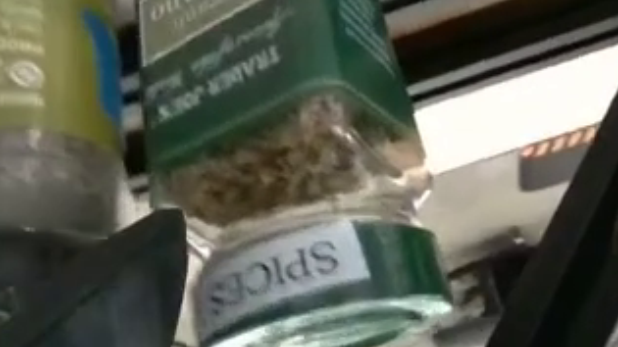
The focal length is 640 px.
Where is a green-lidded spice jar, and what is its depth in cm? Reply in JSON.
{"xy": [283, 138], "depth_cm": 10.9}
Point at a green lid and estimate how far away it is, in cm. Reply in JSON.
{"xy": [309, 297], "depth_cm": 10.1}
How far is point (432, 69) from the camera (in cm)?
21.0
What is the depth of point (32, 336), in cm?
6.5
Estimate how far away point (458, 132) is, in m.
0.272
